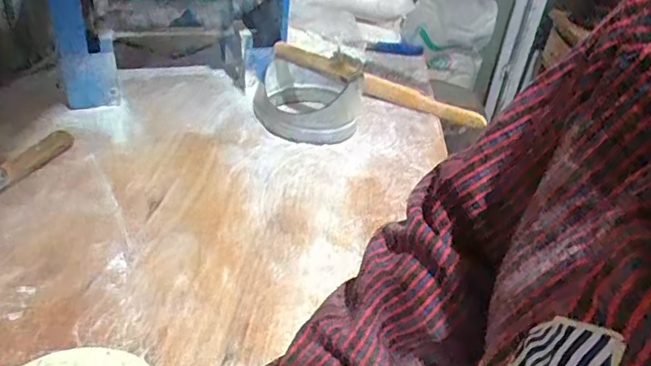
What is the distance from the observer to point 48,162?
73.6 centimetres

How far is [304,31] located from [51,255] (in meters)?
0.743

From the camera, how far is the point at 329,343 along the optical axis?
0.356m

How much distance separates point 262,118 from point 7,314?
19.65 inches

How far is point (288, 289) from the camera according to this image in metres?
0.605

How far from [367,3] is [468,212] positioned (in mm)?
1171

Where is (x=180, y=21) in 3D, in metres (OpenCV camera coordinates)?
(-0.267, -0.299, 0.972)

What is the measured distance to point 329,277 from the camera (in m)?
0.623

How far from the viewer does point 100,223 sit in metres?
0.676

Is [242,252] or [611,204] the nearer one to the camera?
[611,204]

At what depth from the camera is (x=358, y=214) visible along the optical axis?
74.3 centimetres

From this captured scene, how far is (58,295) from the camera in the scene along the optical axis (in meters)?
0.575

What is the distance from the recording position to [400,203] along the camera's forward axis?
0.769 m

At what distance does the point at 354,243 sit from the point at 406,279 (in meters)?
0.311

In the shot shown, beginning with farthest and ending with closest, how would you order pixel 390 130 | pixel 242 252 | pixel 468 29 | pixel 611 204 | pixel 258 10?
pixel 468 29
pixel 390 130
pixel 258 10
pixel 242 252
pixel 611 204

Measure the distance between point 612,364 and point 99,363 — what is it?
459 millimetres

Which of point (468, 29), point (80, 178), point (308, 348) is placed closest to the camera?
point (308, 348)

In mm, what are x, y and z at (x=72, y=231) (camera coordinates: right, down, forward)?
(-314, 60, 652)

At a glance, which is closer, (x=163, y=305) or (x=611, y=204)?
(x=611, y=204)

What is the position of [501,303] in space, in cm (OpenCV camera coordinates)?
(9.9, 6.8, 29.5)

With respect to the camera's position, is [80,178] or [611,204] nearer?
[611,204]

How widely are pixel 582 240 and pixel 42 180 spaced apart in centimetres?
67.4

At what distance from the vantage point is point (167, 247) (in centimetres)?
64.5
